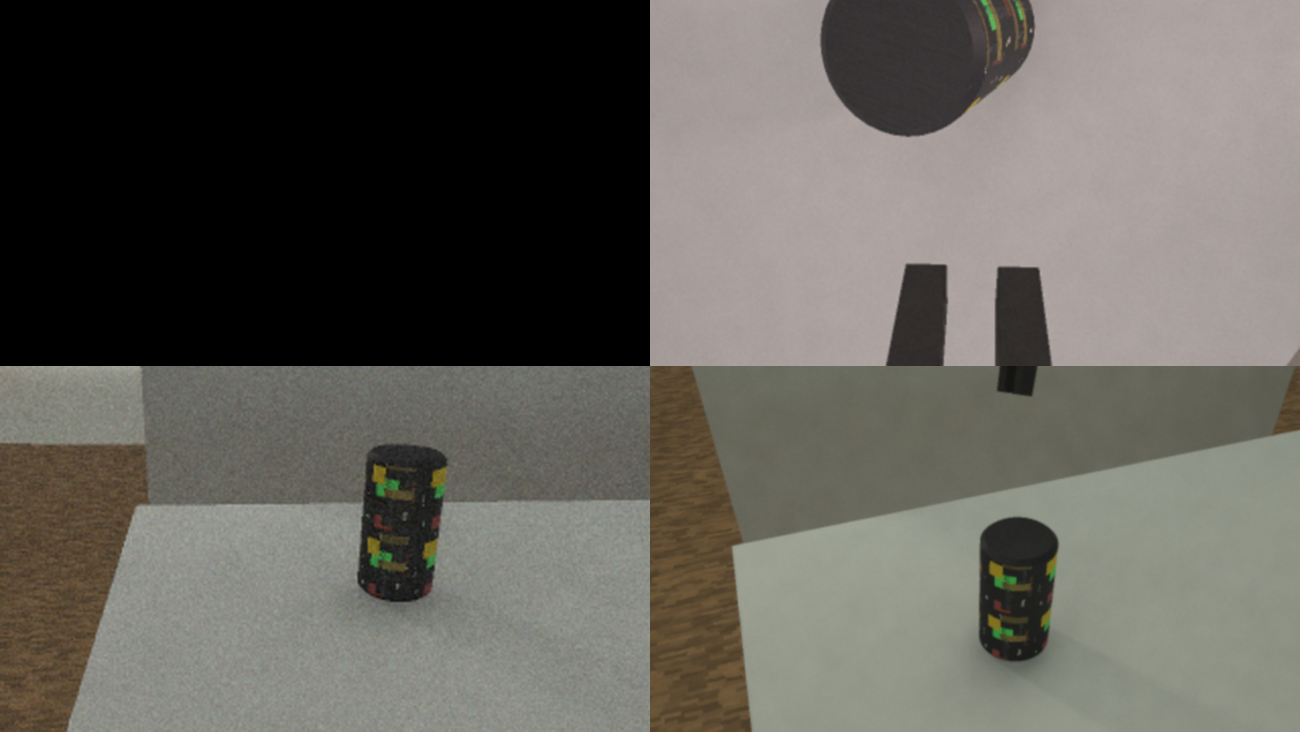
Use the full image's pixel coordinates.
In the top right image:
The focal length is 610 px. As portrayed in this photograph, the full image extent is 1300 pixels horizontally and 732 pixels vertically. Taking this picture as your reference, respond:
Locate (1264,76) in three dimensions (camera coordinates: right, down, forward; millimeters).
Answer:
(146, -54, 311)

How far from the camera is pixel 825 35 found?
0.23m

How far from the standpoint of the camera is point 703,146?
0.41 metres

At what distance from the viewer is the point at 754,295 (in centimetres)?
43.6

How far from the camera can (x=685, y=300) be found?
0.45 metres

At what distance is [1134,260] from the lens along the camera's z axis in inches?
14.08

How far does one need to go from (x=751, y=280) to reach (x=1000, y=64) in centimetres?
27.3

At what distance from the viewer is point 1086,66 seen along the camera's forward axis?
13.00 inches

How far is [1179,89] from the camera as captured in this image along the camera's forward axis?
0.32 m

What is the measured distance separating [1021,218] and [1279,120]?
148mm

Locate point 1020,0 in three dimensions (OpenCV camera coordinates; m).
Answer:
(0.022, -0.089, 0.300)

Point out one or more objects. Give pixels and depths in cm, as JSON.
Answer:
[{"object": "can", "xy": [923, 40], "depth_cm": 22.2}]

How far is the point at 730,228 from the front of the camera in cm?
42.2
